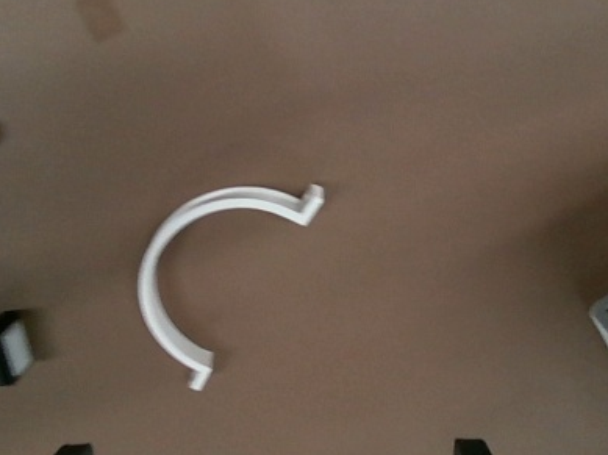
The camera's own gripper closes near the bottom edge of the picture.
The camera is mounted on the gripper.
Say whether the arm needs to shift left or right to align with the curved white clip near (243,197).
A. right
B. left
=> B
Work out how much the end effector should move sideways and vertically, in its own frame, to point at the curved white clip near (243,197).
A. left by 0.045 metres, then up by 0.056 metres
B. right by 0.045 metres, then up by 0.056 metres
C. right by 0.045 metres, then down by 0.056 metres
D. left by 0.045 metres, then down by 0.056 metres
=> A
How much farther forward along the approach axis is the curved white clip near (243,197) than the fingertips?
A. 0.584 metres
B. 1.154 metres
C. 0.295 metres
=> C
